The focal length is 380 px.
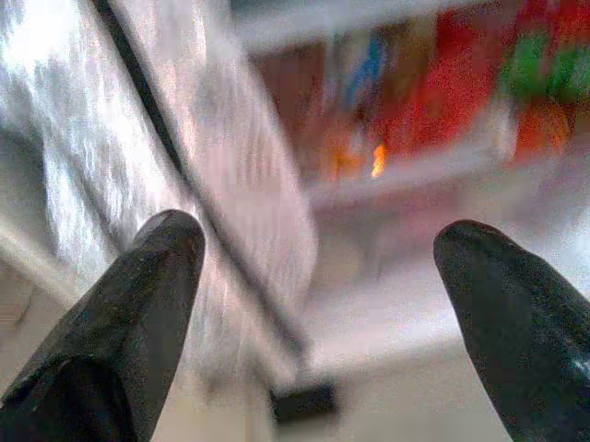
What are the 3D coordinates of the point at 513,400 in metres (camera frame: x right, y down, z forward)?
(0.042, 0.036, 0.073)

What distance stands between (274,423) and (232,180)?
1.931 ft

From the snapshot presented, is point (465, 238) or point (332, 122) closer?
point (465, 238)

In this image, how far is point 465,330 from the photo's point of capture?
0.298ft

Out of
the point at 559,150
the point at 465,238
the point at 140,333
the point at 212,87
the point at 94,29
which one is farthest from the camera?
the point at 559,150

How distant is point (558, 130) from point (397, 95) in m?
0.199

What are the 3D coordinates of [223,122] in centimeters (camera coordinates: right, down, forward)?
(-4.4, -5.5, 21.5)

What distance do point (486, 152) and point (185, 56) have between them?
1.365 feet

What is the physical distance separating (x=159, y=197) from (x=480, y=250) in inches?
6.06

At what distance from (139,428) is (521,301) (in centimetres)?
7.2

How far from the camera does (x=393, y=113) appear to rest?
49.9 centimetres

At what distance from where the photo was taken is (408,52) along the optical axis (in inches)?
18.85

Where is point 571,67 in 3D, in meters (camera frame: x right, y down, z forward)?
(0.313, -0.173, 0.434)

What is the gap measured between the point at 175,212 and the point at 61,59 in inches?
4.28

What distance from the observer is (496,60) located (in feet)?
1.427

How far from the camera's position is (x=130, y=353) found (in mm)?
60

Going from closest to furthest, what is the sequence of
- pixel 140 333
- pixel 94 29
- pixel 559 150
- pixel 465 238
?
pixel 140 333
pixel 465 238
pixel 94 29
pixel 559 150

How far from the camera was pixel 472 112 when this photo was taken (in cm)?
45.5

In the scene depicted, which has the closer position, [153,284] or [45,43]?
[153,284]

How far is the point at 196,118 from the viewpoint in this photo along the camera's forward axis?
0.196 m

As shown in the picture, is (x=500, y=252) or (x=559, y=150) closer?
(x=500, y=252)

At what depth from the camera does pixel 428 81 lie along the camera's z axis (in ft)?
1.540

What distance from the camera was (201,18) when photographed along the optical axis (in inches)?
8.01
